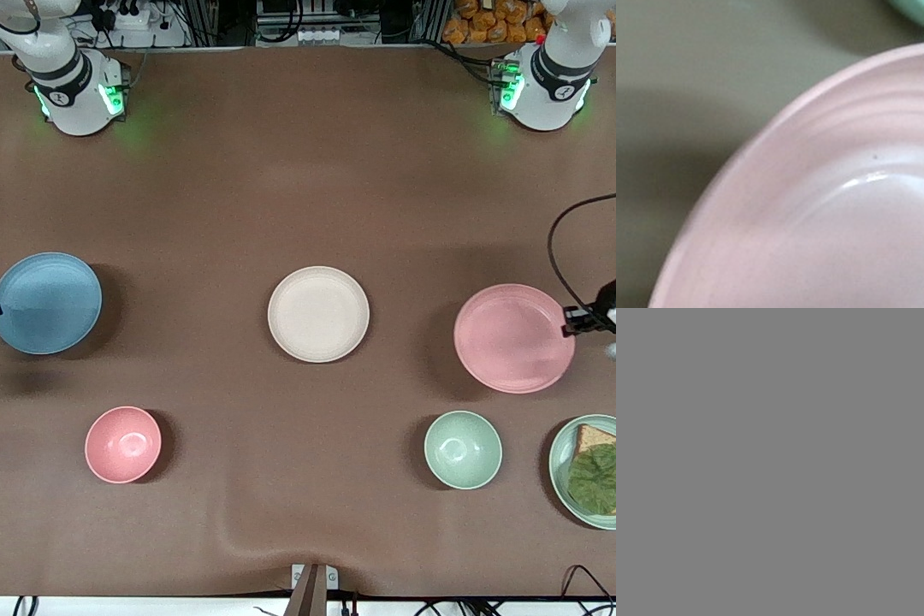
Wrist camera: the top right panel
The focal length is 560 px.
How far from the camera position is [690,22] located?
0.924ft

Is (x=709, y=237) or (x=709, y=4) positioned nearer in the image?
(x=709, y=237)

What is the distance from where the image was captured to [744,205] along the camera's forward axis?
0.168 m

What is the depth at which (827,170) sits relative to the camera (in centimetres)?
18.0

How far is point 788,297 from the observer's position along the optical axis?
183mm

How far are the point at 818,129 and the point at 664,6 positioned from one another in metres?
0.140

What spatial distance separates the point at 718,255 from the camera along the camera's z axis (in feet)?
0.550

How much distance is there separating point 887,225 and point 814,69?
135 mm

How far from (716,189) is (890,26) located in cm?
20.1

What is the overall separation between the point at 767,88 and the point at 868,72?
0.450ft

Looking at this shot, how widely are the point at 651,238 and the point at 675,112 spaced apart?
6.6 cm

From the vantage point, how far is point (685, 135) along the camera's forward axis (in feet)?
0.931

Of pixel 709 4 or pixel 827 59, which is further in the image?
pixel 827 59

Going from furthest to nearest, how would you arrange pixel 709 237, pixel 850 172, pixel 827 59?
pixel 827 59
pixel 850 172
pixel 709 237

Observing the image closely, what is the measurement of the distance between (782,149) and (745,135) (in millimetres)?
129

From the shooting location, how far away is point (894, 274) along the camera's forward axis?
195 mm

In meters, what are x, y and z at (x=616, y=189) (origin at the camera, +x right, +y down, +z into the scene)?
(-0.077, 0.018, 0.272)

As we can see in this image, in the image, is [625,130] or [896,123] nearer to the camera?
[896,123]

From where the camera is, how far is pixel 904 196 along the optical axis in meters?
0.193

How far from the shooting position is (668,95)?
279 millimetres

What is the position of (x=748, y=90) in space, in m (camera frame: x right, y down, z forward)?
(-0.012, -0.032, 0.295)

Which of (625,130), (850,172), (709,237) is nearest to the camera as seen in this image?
(709,237)

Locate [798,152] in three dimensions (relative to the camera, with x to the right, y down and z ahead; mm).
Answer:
(8, 0, 172)
